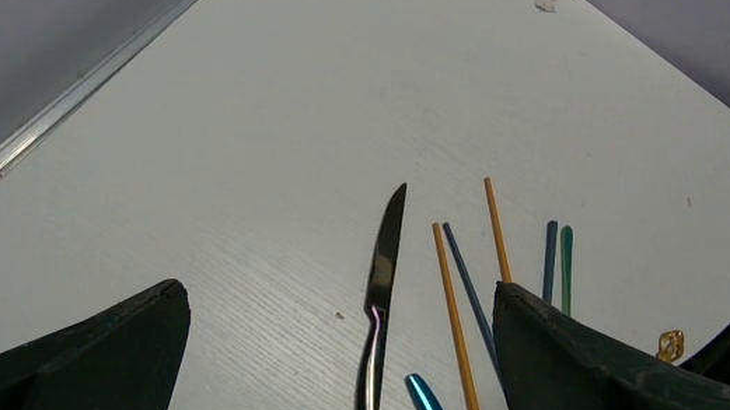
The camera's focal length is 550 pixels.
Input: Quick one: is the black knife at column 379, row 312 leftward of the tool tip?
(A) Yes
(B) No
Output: B
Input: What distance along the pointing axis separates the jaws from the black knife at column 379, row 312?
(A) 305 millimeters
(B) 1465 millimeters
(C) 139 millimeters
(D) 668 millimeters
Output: C
